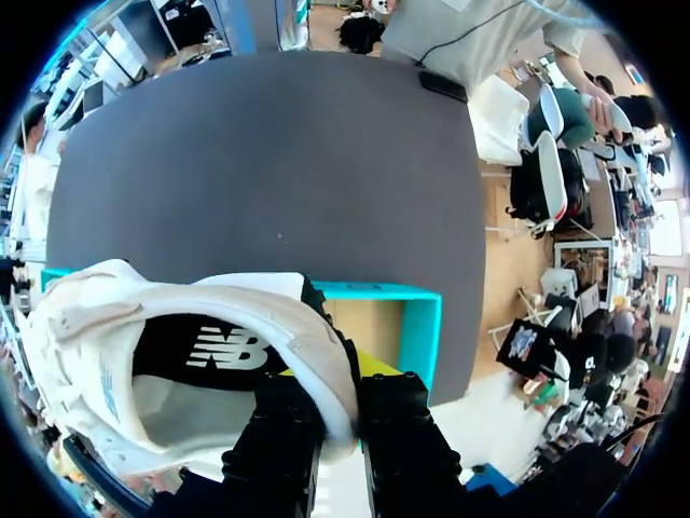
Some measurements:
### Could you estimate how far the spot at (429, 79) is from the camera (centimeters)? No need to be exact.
47 cm

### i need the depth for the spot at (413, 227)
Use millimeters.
474 mm

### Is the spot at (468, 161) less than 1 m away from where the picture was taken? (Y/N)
Y

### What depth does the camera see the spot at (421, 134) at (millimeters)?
475 mm

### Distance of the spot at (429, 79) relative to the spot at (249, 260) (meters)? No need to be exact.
0.70 m

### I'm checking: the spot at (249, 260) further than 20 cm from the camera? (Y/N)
Y

